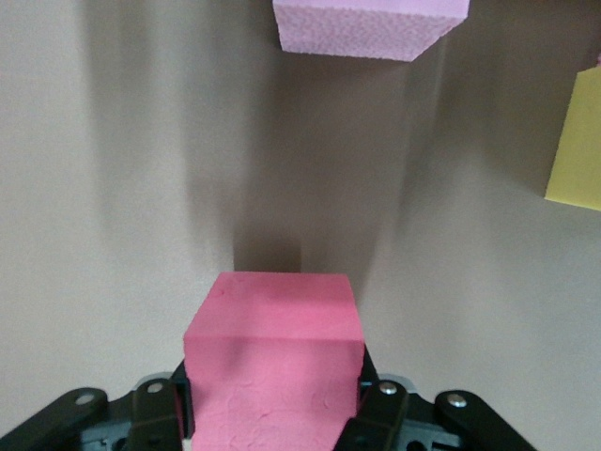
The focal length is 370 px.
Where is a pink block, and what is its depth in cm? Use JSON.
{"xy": [366, 23], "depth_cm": 12.0}
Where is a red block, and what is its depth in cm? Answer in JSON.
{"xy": [273, 349], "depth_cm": 11.6}
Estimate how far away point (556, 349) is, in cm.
20.0
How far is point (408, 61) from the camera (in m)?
0.166
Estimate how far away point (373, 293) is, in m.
0.192
